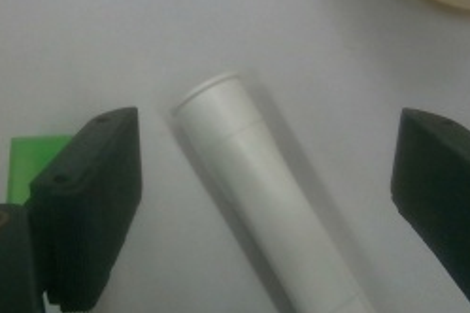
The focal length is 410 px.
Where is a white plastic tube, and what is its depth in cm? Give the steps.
Position in the image: (218, 115)
Endpoints: (250, 230), (305, 197)
Span in the image = √((305 - 250)² + (230 - 197)²) = 64 px
Real span ≈ 2.0 cm
Depth = focal length × real span / span in the image = 410 × 2.0 / 64 = 12.8 cm
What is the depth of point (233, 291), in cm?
13.7
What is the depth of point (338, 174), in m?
0.147
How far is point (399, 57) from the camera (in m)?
0.158
